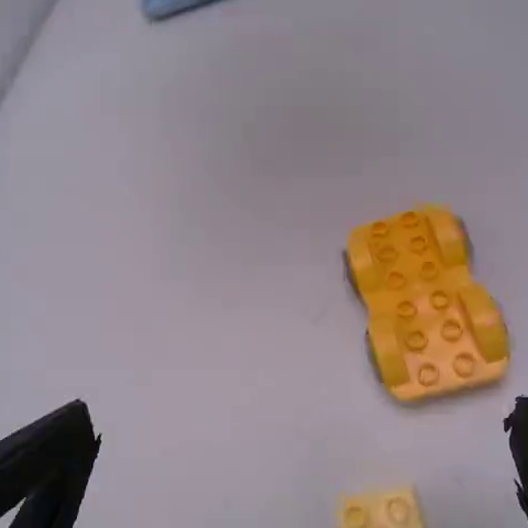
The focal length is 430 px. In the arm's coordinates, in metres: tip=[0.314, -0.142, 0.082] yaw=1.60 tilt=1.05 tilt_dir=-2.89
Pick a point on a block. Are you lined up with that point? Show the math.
Block: pixel (381, 512)
Spot straight below the gripper: (401, 477)
Gap right in the image ≈ -0.006 m
Gap up in the image ≈ -0.014 m
Image right, in the arm's axes = (cos(yaw), sin(yaw)) = (cos(1.60), sin(1.60)) = (-0.029, 1.000)
Image up, in the arm's axes = (-sin(yaw), cos(yaw)) = (-1.000, -0.029)
Move = gap right * image right + gap up * image up = -0.006 * (-0.029, 1.000) + (-0.014) * (-1.000, -0.029) = (0.014, -0.006) m
Goal = tip + move = (0.314, -0.142) + (0.014, -0.006) = (0.328, -0.148) m
Distance to move = sqrt(0.014^2 + (-0.006)^2) = 0.015 m
Lined up (within 0.02 m)? 0.015 < 0.02, so yes
